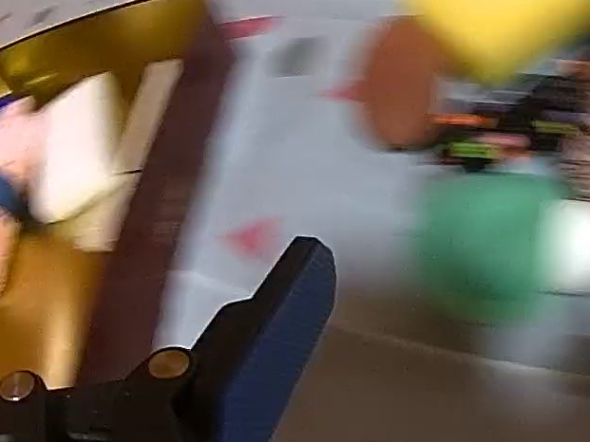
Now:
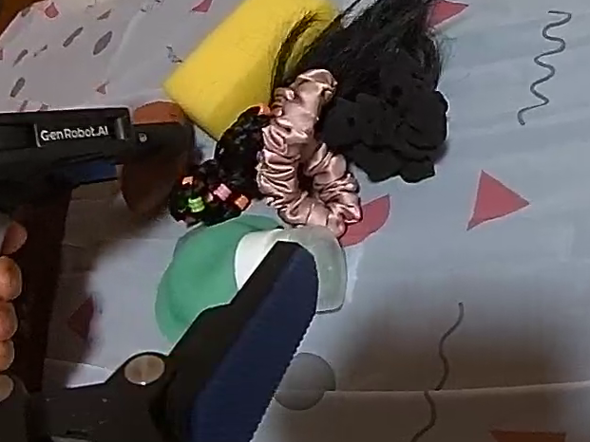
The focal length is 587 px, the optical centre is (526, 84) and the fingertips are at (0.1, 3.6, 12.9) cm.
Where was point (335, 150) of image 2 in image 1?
out of view
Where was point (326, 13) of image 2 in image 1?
out of view
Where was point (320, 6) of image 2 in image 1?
out of view
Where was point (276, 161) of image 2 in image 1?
out of view
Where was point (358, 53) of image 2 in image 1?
out of view
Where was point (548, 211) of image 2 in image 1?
out of view
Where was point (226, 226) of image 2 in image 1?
[504, 181]
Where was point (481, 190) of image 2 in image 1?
out of view
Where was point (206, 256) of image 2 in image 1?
[509, 212]
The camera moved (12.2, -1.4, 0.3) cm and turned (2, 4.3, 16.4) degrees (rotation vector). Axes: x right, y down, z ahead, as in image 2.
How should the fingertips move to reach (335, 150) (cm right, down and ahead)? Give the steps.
Same point in image 1: out of view, so can't triangulate
Depth by eye: about 24.7 cm
Right of the camera: about -8.4 cm
Down from the camera: about 2.9 cm
From the fingertips = (right, down, depth) - fingertips = (-8.4, 2.9, 24.7) - (0.1, 3.6, 12.9) = (-8.5, -0.7, 11.8) cm
Between the fingers? no
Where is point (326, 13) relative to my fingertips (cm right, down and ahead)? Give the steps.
Same point in image 1: out of view, so can't triangulate
Depth by eye: about 31.5 cm
Right of the camera: about -11.2 cm
Down from the camera: about -4.0 cm
From the fingertips = (right, down, depth) - fingertips = (-11.2, -4.0, 31.5) - (0.1, 3.6, 12.9) = (-11.3, -7.6, 18.6) cm
Between the fingers? no
